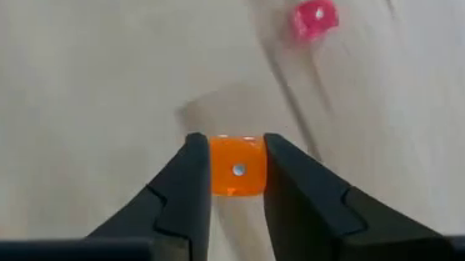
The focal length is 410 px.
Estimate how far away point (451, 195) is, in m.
0.162
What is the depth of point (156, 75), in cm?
16.8
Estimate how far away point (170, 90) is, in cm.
16.8
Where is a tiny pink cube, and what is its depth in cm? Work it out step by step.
Position in the image: (314, 16)
Opposite edges: (290, 30), (335, 7)
Apparent size = sqrt((335 - 290)^2 + (30 - 7)^2) = 51 px
Actual size ≈ 2.0 cm
Depth = focal length * actual size / apparent size = 410 * 2.0 / 51 = 16.1 cm
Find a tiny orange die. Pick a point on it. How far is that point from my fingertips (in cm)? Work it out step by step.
Where the fingertips would meet: pixel (245, 158), depth ≈ 10.9 cm
Tiny orange die: pixel (239, 156), depth ≈ 9.8 cm
Forward = object depth - fingertip depth = 9.8 - 10.9 = -1.1 cm
Right of the fingertips ≈ -0.3 cm
Down from the fingertips ≈ -0.2 cm
Total distance = sqrt(forward^2 + right^2 + down^2) = sqrt((-1.1)^2 + (-0.3)^2 + (-0.2)^2) = 1.2 cm
